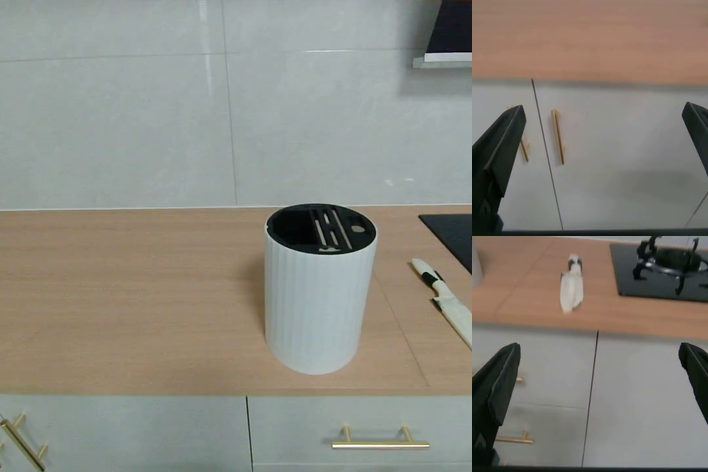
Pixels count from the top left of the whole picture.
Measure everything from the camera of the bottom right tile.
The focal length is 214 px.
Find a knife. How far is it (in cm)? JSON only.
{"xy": [571, 288], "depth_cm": 36.5}
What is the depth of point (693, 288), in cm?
44.0
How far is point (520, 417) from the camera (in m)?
0.572
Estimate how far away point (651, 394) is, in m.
0.497
